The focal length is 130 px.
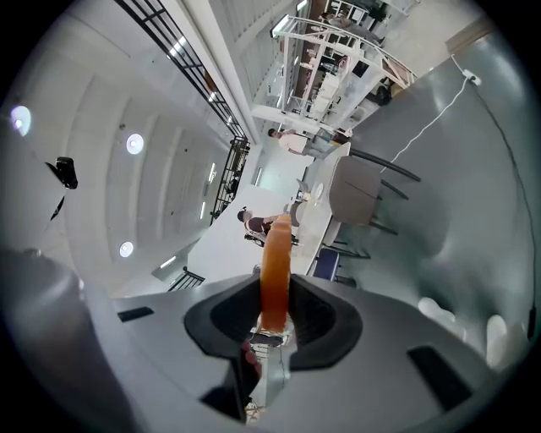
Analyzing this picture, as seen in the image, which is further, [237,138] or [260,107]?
[237,138]

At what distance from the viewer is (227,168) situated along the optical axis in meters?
5.432

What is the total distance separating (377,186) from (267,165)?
5.892 m

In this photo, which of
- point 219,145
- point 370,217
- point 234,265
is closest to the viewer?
point 370,217

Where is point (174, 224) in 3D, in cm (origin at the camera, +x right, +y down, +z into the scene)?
(-553.2, 63.2, 606.5)

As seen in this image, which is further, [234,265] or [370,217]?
[234,265]

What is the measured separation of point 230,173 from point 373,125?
5.411 metres

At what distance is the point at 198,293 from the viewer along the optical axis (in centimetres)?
6.5

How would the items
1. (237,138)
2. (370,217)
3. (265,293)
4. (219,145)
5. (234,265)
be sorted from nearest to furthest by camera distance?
(265,293) < (370,217) < (234,265) < (237,138) < (219,145)

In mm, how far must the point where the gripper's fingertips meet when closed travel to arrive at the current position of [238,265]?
4427

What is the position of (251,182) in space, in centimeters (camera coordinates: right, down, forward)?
(-93.7, -130.4, 523.7)

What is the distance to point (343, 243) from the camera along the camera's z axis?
1.517 metres

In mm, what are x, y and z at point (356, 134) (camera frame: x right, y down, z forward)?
(1637, -1573, 2036)

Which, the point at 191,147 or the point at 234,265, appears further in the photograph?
the point at 191,147

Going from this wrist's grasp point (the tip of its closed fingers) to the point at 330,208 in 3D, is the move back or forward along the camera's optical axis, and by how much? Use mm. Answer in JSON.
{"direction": "forward", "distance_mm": 591}

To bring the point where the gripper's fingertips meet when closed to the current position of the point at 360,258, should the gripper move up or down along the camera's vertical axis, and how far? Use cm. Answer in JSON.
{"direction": "down", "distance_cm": 38.1}

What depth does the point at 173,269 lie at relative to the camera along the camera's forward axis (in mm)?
5581

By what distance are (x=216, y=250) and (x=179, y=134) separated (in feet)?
17.067

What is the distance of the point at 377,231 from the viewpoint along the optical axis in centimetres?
107.2

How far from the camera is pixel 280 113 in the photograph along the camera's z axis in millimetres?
2560

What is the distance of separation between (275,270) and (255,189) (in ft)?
12.425

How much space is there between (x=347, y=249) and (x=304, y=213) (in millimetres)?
748

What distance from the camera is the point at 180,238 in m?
6.504

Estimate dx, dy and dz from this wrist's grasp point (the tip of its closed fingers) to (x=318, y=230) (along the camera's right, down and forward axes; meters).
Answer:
(0.317, 0.067, 0.753)

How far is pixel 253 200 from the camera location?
148.81 inches

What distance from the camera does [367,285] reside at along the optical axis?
94.5 cm

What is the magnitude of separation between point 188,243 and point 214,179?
415.2 cm
